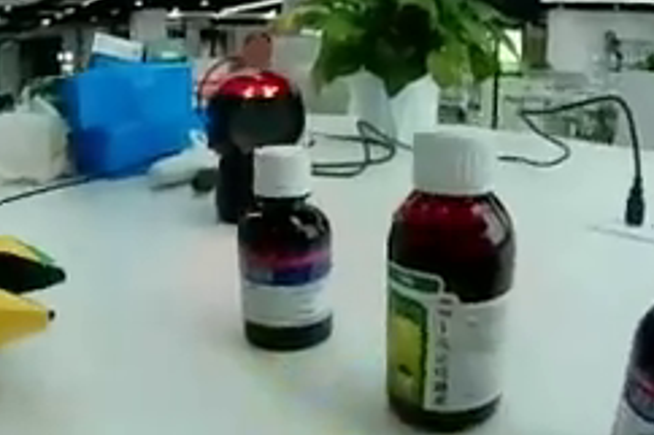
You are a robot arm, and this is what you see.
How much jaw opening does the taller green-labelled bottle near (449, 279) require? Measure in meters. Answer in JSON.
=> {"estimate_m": 0.045}
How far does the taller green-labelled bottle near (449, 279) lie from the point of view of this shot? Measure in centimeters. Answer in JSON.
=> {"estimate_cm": 19.6}
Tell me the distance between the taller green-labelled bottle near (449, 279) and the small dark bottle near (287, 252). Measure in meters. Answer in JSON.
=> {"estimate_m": 0.102}
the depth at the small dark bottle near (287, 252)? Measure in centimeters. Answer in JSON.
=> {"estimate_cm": 27.2}
